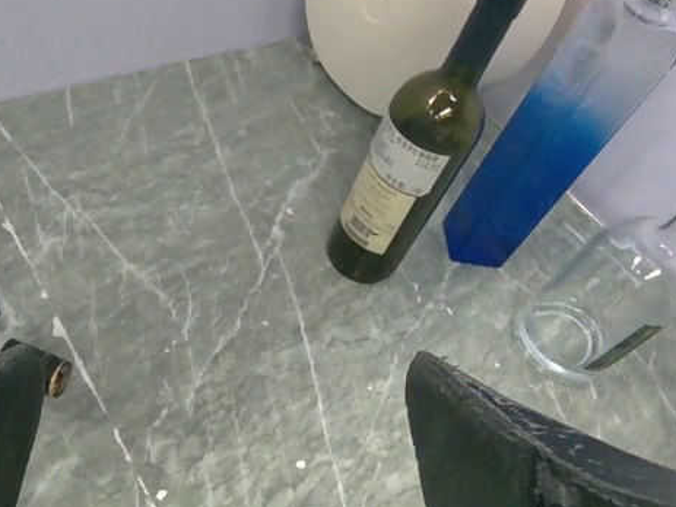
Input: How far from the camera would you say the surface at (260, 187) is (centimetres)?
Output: Roughly 66.5 centimetres from the viewpoint.
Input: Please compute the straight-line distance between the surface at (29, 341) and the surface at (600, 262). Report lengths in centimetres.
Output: It comes to 47.9 centimetres.
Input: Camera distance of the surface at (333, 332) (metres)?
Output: About 0.582 metres from the camera.
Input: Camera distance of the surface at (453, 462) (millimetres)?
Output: 122 millimetres.
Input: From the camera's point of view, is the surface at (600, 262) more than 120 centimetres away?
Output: no
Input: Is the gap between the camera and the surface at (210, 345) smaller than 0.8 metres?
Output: yes
